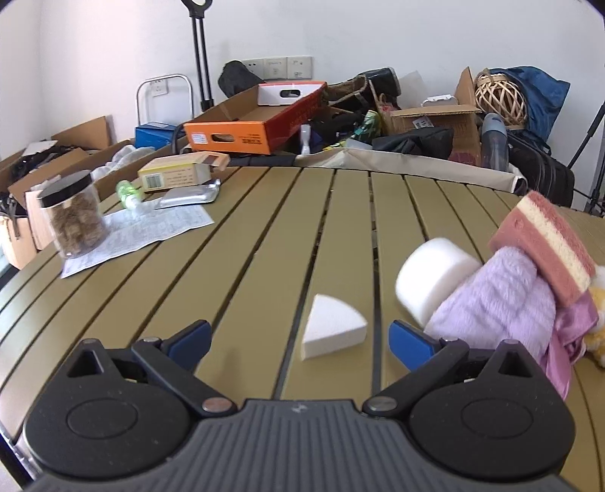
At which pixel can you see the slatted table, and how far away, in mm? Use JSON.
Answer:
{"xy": [242, 273], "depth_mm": 258}

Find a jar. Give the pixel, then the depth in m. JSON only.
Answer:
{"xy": [72, 216], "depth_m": 0.266}

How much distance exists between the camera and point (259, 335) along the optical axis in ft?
0.641

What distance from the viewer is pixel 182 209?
37.0cm

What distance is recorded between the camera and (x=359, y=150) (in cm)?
49.9

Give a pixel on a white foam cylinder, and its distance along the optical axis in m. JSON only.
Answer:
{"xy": [430, 280], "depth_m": 0.166}

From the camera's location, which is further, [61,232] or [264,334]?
[61,232]

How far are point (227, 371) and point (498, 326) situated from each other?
0.163m

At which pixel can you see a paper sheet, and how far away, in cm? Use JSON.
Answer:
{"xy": [140, 234], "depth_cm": 31.8}

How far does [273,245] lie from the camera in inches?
11.47

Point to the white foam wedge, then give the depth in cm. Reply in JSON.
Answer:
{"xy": [332, 329], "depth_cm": 17.3}

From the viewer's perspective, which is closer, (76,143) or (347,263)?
(347,263)

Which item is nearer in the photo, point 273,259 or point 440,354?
point 440,354

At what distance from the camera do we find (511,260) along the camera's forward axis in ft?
0.413

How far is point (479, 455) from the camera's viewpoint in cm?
3.6

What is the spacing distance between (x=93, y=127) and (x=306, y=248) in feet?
4.648

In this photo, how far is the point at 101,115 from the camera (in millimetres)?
1010

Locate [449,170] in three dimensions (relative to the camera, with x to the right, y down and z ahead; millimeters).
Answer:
(281, -155, 466)

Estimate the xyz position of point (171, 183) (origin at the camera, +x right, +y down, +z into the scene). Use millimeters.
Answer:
(-216, -116, 426)

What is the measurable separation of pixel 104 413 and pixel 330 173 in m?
0.470

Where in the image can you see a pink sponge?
(544, 246)

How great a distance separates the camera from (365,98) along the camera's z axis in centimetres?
73.3

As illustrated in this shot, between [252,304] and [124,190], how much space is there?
1.102 feet
